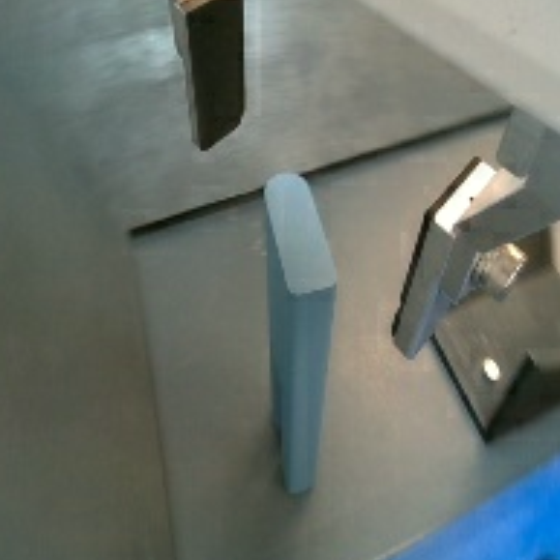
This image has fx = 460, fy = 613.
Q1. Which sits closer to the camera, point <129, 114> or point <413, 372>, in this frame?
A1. point <413, 372>

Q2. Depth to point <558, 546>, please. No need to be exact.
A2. 9 in

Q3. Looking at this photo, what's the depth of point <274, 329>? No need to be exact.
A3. 9 in

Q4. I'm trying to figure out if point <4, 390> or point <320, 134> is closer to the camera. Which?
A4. point <4, 390>

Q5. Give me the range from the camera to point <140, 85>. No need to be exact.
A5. 15 in

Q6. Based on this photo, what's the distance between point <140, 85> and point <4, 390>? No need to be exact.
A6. 9 in

